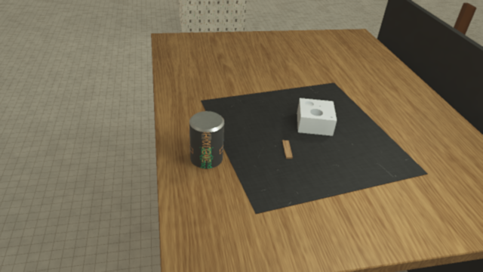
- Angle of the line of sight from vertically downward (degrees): 53
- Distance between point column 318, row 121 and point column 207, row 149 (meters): 0.307
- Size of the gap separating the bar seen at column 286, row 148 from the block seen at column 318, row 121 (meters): 0.050
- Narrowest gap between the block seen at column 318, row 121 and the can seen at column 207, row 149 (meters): 0.216
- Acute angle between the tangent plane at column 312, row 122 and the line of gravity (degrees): 0
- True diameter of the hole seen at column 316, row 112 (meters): 0.033
